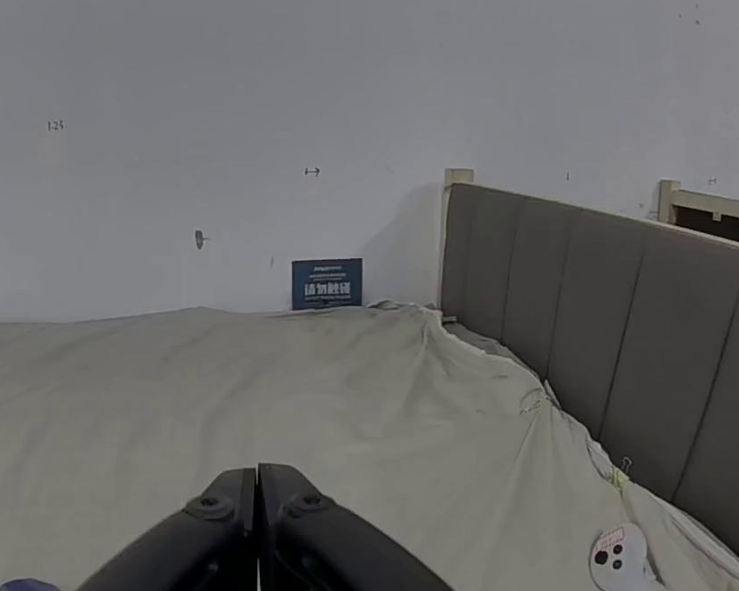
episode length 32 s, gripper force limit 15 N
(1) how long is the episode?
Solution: The episode is 32 s long.
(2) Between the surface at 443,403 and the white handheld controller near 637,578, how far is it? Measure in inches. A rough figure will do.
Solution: 16
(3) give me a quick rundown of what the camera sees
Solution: A black gripper points out over a wide surface draped in a wrinkled pale sheet, with a padded panel along the right side. A dark sign with white lettering stands against a plain wall that has a few small marks on it. A white rounded item with dark circles sits near the lower right corner.
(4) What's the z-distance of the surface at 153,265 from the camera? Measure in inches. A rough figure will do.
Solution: 44
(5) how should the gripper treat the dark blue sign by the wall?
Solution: Leave it alone, it says not to touch.
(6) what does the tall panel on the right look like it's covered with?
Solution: It looks like grey upholstery, either fabric or faux leather, with vertical seams.
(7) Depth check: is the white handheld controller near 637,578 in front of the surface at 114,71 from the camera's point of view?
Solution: Yep
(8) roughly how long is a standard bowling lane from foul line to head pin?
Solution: It's 60 feet, or about 18.3 m.
